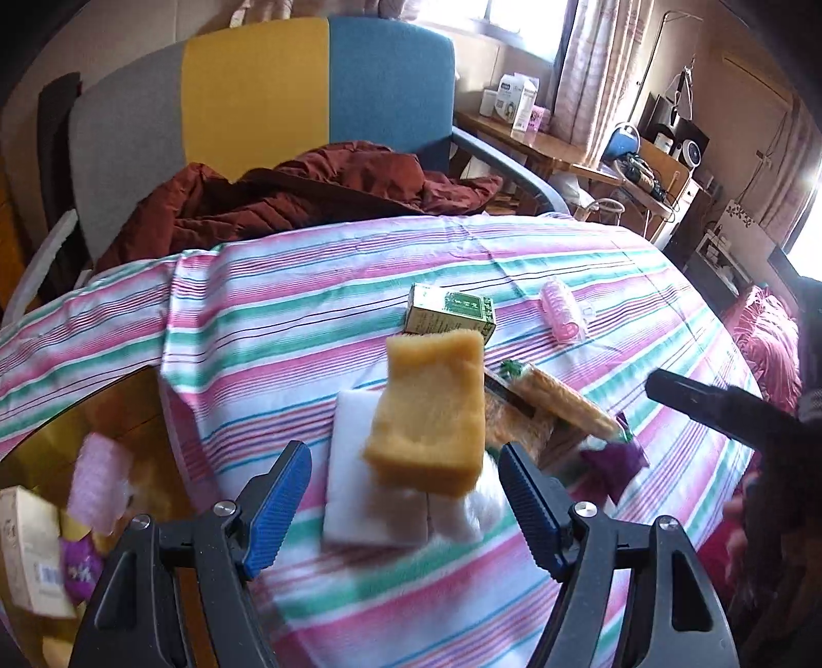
1. Could you tell me how far apart the striped cloth seen at (255, 332) and the yellow sponge seen at (426, 441) really are? In inches, please. Reply in plain English.
Close to 6.8 in.
2. From the camera's point of view, which is nearer: the yellow sponge or the striped cloth? Reply in plain English.
The yellow sponge, by the look of it.
3. Give the true size of the yellow sponge along its longest axis. In inches, please. Reply in plain English.
Estimated 3.1 in.
4. What's the actual width across the yellow sponge? In inches, please. Reply in plain English.
Best guess: 2.0 in.
